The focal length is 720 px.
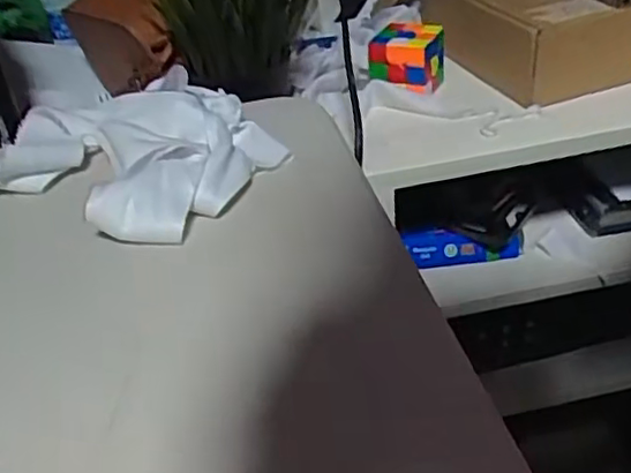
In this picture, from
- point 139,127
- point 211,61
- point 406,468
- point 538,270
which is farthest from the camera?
point 538,270

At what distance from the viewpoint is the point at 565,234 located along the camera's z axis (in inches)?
29.45

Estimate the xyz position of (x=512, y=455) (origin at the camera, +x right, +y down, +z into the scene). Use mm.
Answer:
(63, 70, 230)

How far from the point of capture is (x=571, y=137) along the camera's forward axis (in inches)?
23.55

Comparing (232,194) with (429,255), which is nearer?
(232,194)

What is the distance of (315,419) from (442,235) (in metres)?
0.48

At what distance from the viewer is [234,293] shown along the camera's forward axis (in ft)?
0.99

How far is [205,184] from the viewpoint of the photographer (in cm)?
35.2

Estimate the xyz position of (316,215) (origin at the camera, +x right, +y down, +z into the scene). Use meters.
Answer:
(0.001, -0.010, 0.349)

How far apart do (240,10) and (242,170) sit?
219 millimetres

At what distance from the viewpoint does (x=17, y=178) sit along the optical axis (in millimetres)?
382

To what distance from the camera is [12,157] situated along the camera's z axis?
1.241 ft

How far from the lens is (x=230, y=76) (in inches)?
22.63

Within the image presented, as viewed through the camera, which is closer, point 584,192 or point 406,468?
point 406,468

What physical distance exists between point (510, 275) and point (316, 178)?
389 millimetres

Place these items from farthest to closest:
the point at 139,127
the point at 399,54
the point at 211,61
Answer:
the point at 399,54 → the point at 211,61 → the point at 139,127

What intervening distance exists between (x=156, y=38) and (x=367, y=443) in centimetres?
44.5

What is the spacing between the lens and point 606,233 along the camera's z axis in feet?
2.46

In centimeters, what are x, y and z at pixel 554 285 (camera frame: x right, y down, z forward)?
(23.0, 4.7, 69.4)

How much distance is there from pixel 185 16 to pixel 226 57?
0.148 feet

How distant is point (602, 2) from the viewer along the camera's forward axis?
61.8 centimetres

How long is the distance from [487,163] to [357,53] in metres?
0.17

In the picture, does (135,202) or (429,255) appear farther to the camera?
(429,255)
